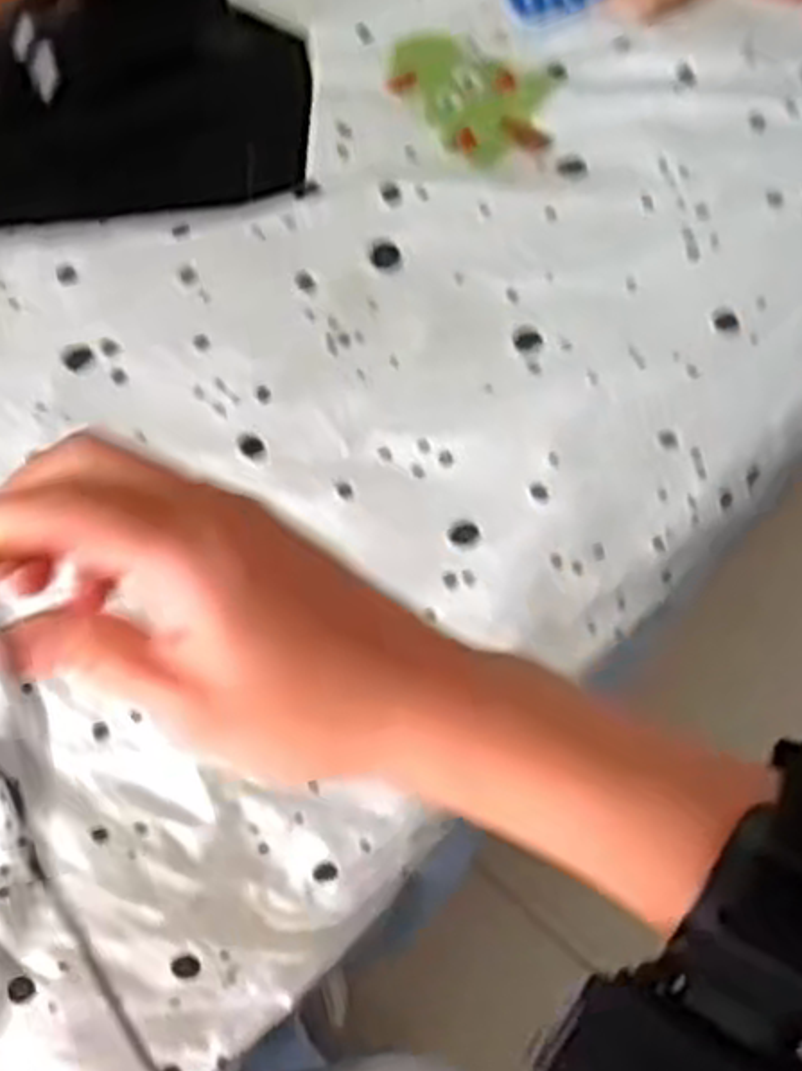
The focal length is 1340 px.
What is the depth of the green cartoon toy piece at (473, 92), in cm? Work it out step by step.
Edge pixels: (386, 82), (550, 139)
Actual span: about 12.8 cm
Apparent span = sqrt((550 - 386)^2 + (139 - 82)^2) = 174 px
Depth = focal length * actual span / apparent span = 1340 * 12.8 / 174 = 98.6 cm
